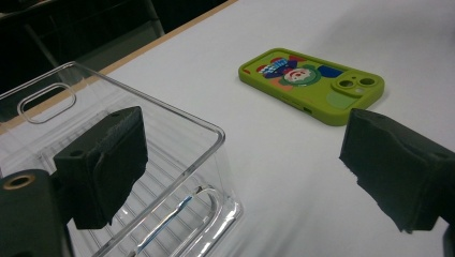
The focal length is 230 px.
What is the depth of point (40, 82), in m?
0.251
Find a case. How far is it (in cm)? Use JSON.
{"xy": [185, 216], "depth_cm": 17.1}
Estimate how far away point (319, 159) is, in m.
0.185
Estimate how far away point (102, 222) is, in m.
0.071
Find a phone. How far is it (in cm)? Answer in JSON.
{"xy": [324, 88], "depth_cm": 23.5}
